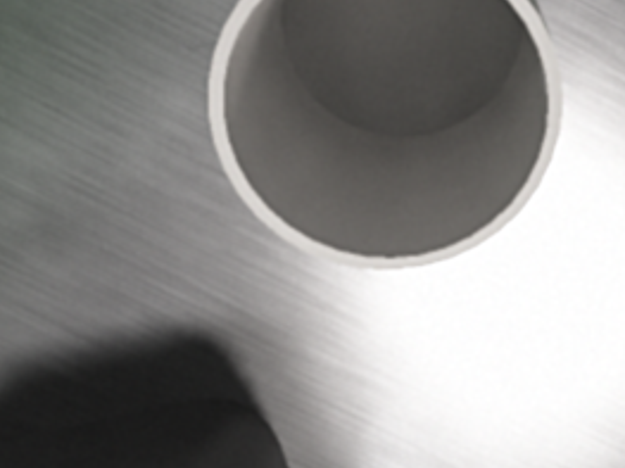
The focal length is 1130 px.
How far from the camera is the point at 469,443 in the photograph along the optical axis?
369 millimetres

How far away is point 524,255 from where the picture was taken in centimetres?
34.2

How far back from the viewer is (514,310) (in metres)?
0.349

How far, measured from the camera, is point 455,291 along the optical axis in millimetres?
349

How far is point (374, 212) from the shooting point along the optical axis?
27.3cm

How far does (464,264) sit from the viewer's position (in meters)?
0.345
